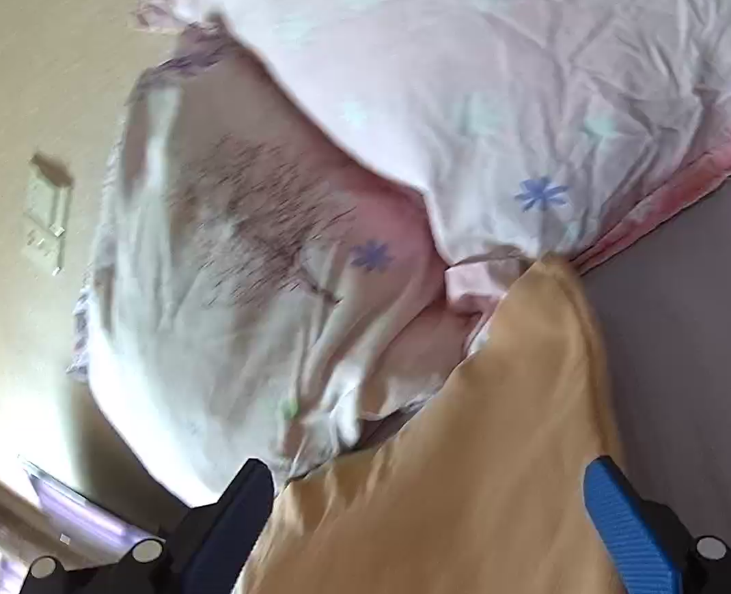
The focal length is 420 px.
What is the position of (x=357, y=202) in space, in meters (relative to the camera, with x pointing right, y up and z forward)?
(-0.006, 0.061, 0.269)

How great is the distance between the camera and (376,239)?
0.27 metres

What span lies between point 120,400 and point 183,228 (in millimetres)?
248

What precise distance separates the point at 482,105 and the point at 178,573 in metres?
0.19

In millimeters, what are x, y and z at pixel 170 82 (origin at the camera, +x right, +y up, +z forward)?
(-144, 156, 250)

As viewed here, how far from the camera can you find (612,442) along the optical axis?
0.459 feet

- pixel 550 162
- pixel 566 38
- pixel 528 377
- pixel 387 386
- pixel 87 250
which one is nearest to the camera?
pixel 566 38

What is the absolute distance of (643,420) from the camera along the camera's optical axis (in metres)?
0.14

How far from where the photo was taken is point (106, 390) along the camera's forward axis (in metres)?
0.43

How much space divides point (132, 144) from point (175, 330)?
149 mm

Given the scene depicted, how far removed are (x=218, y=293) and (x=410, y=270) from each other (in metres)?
0.13

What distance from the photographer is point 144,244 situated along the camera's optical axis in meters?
0.29

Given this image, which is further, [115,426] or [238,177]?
[115,426]

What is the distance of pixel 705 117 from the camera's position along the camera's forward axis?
137 mm

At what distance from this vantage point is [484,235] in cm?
22.3

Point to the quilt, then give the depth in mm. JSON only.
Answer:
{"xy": [501, 78], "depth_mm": 155}

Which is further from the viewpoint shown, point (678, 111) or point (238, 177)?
point (238, 177)

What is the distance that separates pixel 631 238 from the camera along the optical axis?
206 millimetres

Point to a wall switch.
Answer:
(46, 214)
